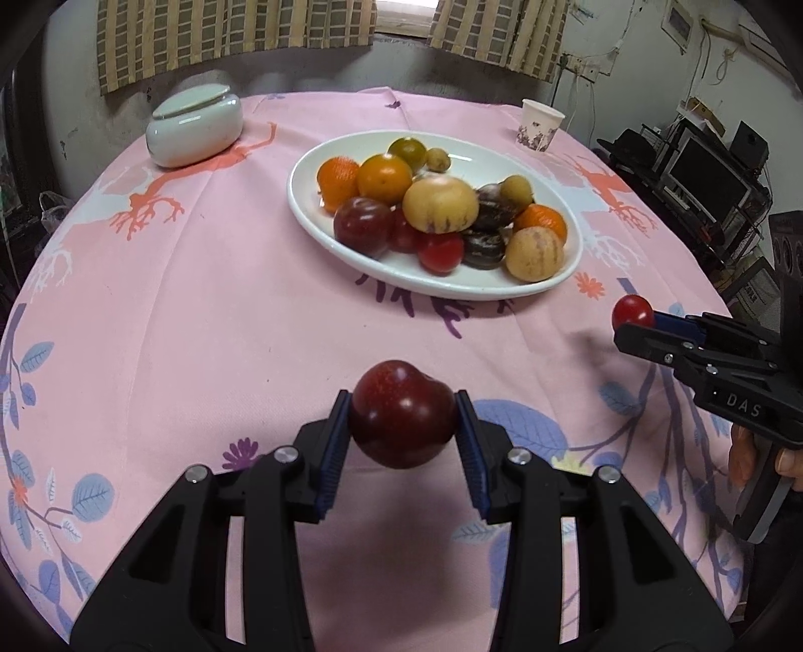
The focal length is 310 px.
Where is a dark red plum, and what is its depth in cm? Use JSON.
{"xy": [402, 412], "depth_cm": 9.6}
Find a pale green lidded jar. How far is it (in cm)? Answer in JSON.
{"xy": [196, 125], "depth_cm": 24.3}
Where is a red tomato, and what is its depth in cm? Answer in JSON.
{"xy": [633, 311], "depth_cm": 14.7}
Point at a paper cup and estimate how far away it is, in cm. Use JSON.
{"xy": [540, 125], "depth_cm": 37.0}
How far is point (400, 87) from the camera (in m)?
0.826
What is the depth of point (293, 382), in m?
0.156
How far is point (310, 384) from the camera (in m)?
0.157
